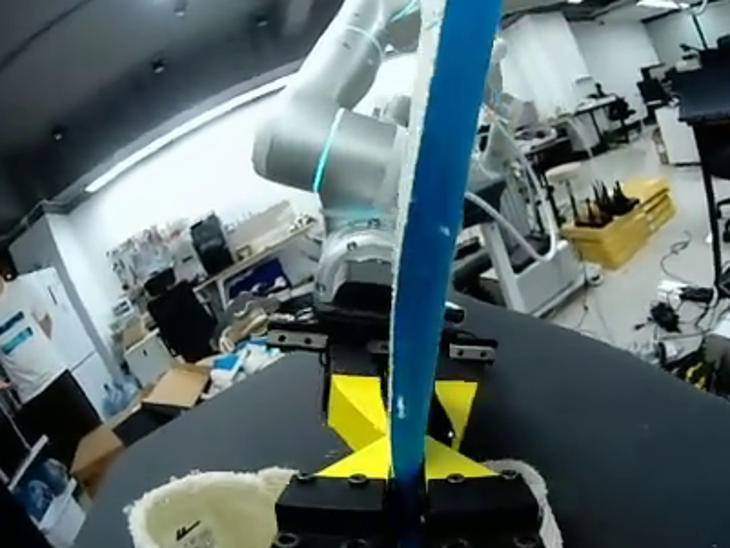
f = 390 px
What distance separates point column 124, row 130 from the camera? 3.651 m.
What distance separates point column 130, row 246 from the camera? 4.322 m.
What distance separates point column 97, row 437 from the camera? 1.390 m.
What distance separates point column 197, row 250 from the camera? 4.241 m.
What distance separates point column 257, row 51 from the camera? 3.910 m.
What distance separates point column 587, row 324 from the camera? 1.520 m.
